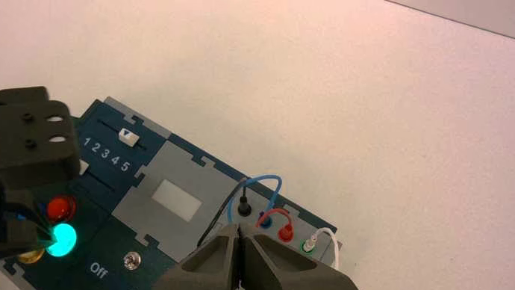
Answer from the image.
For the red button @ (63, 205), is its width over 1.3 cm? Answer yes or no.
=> Yes
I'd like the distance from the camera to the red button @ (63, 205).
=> The depth is 33.4 cm.
